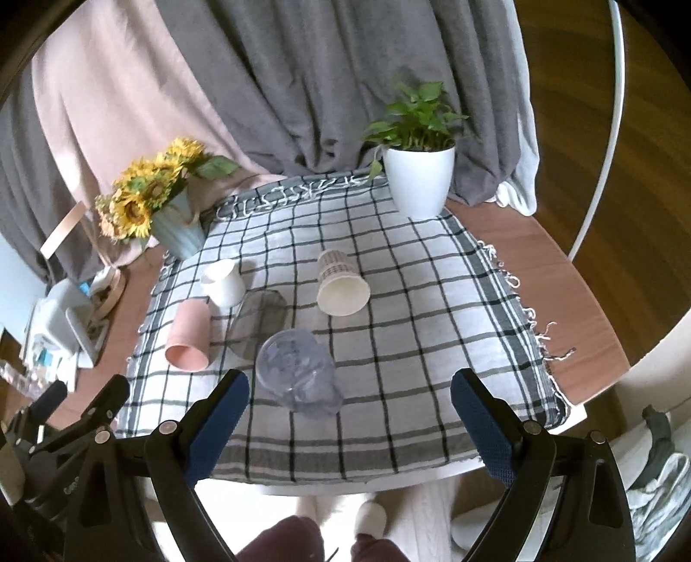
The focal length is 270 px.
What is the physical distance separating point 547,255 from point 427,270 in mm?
262

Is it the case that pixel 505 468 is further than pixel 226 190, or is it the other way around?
pixel 226 190

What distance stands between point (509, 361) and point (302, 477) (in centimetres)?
30.0

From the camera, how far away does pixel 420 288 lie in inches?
15.89

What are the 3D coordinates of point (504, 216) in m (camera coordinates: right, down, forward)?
(0.341, -0.178, 0.497)

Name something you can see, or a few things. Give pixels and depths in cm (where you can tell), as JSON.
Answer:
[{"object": "pink cup", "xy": [189, 335], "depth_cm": 33.5}, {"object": "clear glass", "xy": [296, 374]}, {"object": "smoky tumbler", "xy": [258, 322], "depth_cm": 40.8}, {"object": "white cup", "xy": [223, 283], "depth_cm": 39.4}, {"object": "patterned paper cup", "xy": [341, 285], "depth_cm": 36.3}]

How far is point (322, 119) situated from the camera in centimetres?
46.7

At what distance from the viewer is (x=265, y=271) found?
1.588 ft

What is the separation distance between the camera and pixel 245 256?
524 mm

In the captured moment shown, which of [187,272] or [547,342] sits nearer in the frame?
[547,342]

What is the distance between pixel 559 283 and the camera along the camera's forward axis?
367 mm

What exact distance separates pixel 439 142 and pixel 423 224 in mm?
168

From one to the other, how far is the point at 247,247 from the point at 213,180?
0.223m

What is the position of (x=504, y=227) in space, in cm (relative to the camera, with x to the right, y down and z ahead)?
(32.2, -14.5, 47.5)

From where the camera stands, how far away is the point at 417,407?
29.3cm

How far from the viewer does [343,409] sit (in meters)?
0.306

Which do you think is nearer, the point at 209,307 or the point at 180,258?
the point at 209,307

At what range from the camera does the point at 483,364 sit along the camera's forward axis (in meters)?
0.310
